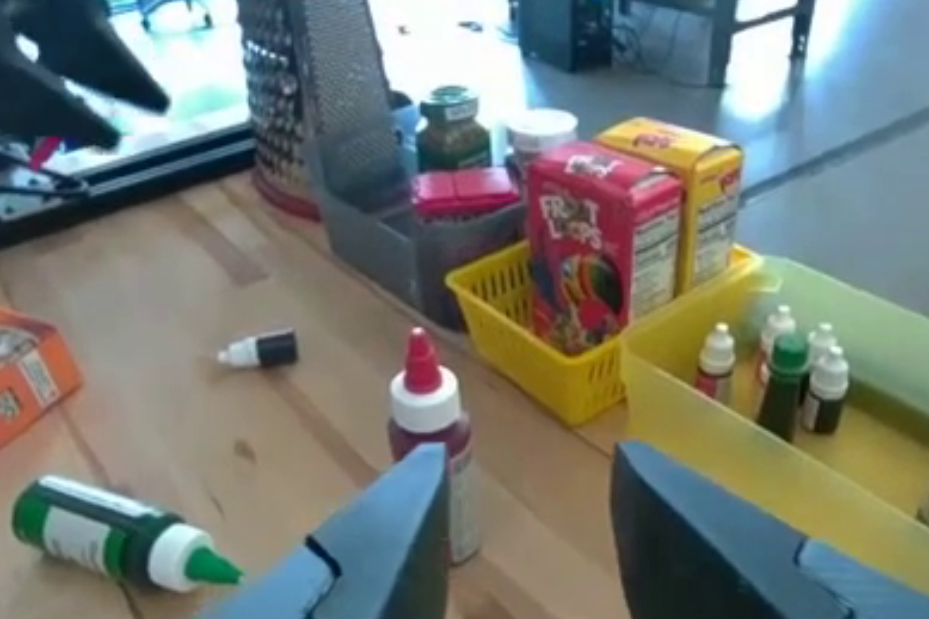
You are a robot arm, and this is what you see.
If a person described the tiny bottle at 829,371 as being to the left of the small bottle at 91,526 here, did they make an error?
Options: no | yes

yes

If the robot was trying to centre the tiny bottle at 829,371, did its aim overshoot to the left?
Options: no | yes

yes

